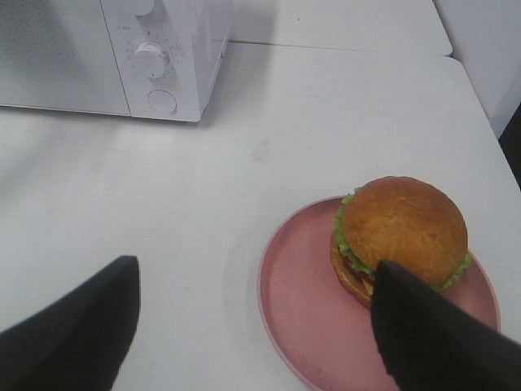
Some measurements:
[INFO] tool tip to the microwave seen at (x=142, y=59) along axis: 15 in.
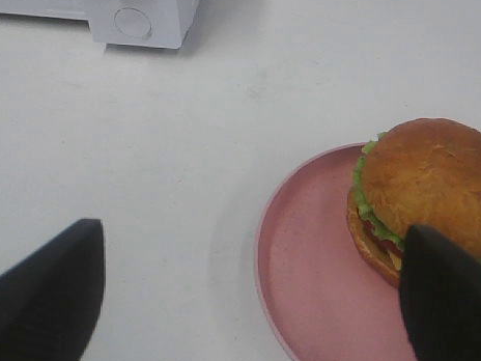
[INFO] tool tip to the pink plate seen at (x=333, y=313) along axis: 7 in.
